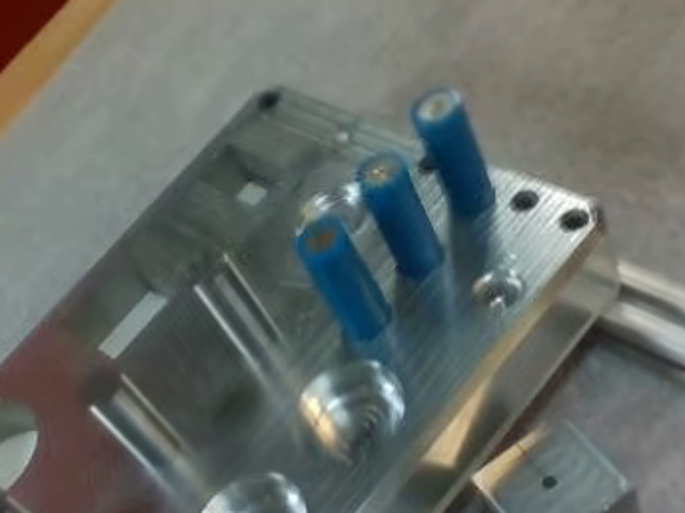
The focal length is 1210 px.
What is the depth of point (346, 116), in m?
0.501
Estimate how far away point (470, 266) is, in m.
0.429
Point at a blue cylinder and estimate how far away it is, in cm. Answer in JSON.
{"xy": [440, 120], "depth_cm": 40.9}
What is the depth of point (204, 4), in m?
0.683
